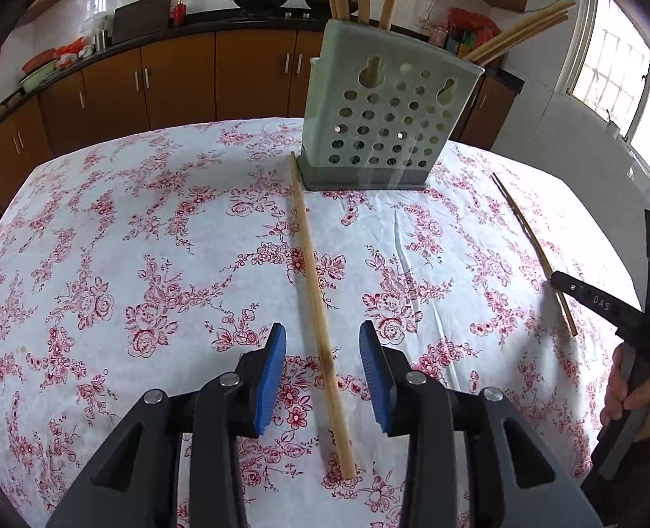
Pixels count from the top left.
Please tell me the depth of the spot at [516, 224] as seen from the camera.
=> 257 millimetres.
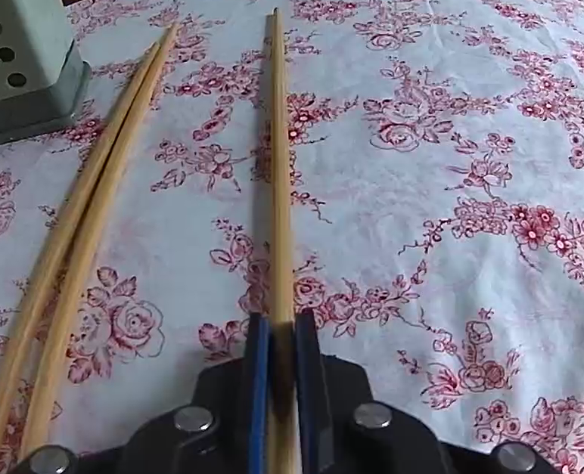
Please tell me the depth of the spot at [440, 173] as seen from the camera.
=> 170 millimetres.
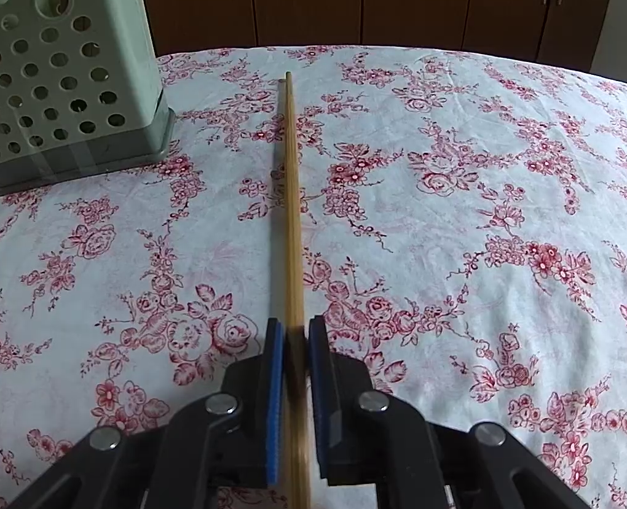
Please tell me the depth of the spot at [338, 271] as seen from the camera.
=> 149 millimetres.
